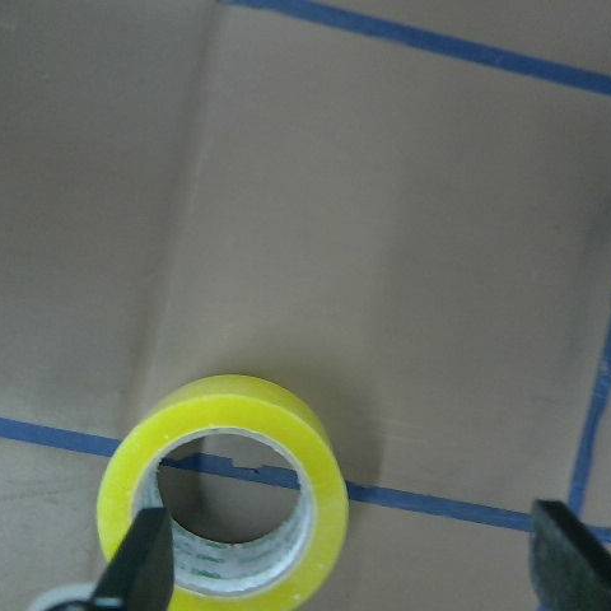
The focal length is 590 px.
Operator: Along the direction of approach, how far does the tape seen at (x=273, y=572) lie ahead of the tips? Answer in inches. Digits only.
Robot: 4.3
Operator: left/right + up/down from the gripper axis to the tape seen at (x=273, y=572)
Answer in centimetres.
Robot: left: 2.7; down: 7.7
